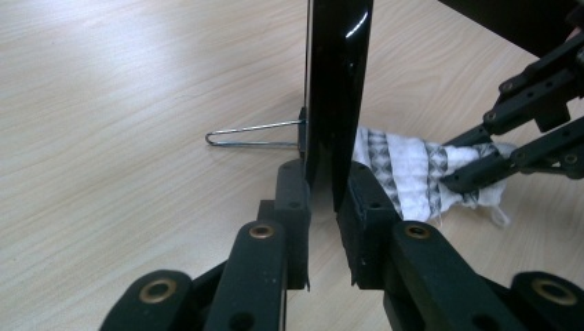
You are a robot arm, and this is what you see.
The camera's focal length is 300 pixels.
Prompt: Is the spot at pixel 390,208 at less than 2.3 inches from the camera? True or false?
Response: False.

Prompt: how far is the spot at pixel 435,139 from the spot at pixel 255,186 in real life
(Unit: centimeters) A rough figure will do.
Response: 18 centimeters

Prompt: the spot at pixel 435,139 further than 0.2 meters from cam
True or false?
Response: True.

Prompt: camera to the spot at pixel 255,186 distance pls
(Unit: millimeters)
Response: It's 214 millimeters away.

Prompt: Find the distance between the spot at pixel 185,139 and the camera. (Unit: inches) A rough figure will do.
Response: 9 inches from the camera.

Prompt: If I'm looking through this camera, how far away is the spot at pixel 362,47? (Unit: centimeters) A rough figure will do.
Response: The camera is 7 centimeters from the spot at pixel 362,47.

